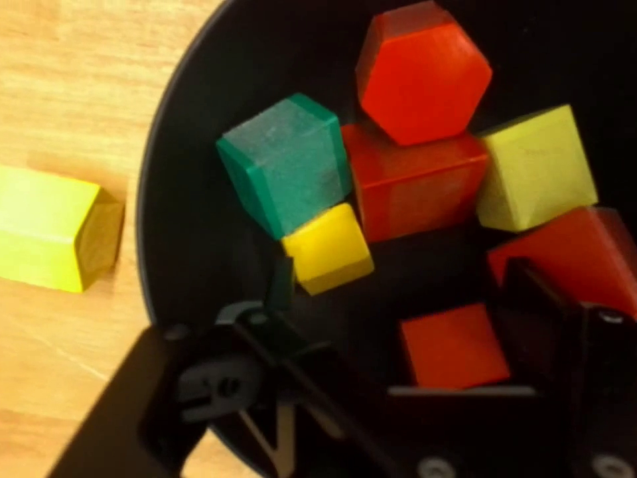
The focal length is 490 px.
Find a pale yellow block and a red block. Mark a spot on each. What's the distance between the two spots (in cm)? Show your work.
Pale yellow block: pixel (536, 169), depth ≈ 15.4 cm
Red block: pixel (589, 259), depth ≈ 14.7 cm
Difference across the image ≈ 3.1 cm
Depth difference = 15.4 - 14.7 = 0.7 cm
Straight-line distance = sqrt(difference across the image^2 + depth difference^2) = sqrt(3.1^2 + 0.7^2) = 3.2 cm
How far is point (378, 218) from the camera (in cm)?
16.8
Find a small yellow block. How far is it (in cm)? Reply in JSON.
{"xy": [330, 249], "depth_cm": 17.3}
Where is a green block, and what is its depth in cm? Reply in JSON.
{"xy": [290, 165], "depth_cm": 15.0}
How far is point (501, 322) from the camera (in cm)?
17.2
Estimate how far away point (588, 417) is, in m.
0.08
